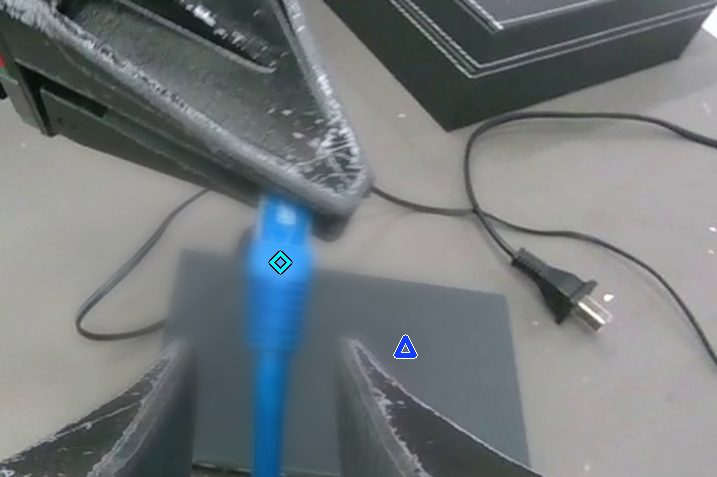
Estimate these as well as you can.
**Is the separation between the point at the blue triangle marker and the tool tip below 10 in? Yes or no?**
Yes.

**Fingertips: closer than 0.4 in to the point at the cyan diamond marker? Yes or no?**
No.

